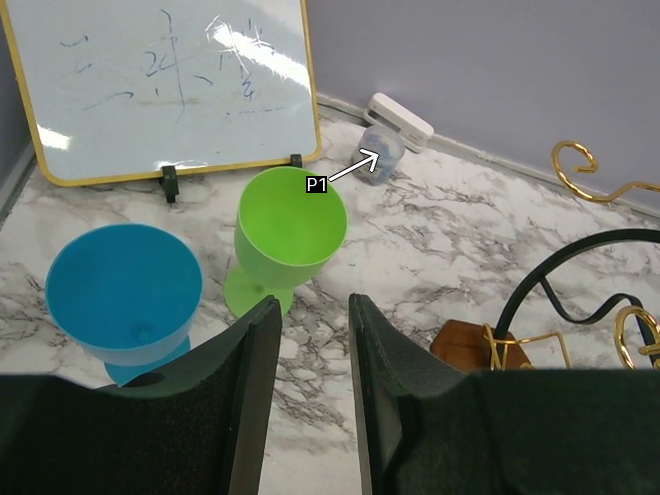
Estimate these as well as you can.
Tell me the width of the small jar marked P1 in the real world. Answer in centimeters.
5.7
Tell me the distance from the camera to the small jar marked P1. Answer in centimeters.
50.5
